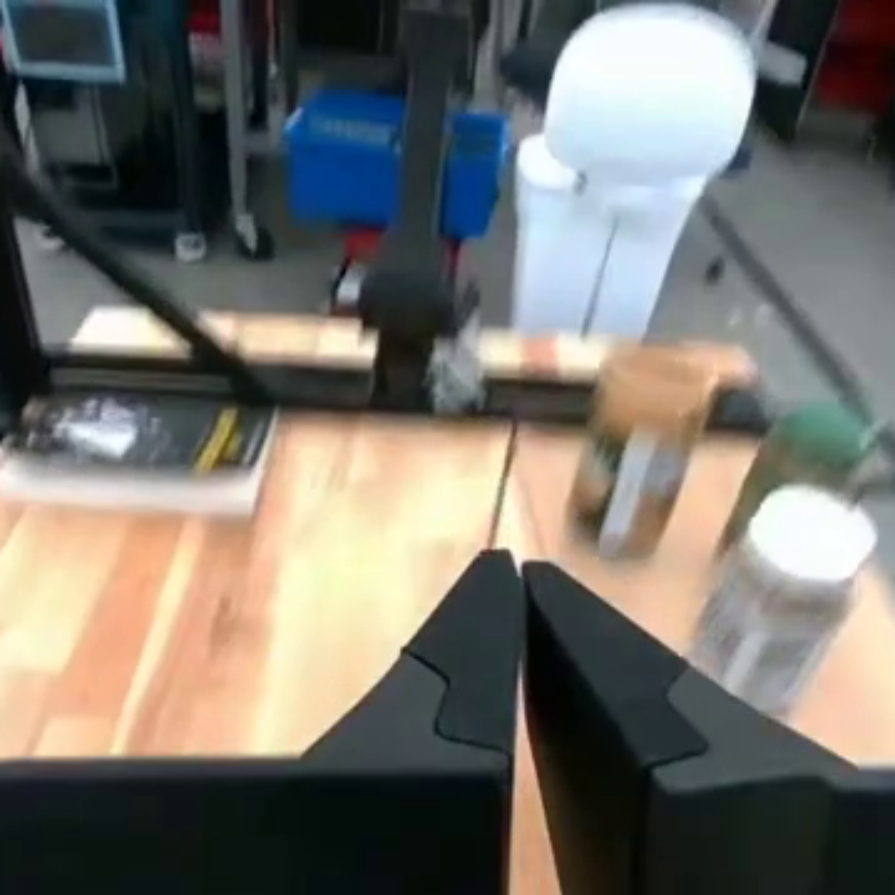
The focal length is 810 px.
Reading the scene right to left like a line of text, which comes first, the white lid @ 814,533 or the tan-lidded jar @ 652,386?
The white lid.
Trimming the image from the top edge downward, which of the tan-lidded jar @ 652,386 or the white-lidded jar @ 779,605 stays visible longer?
The white-lidded jar.
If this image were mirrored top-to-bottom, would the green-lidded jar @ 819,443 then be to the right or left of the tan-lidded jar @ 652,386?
Right.
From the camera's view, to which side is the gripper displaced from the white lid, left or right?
Left.
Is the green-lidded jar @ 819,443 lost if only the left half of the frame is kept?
Yes.
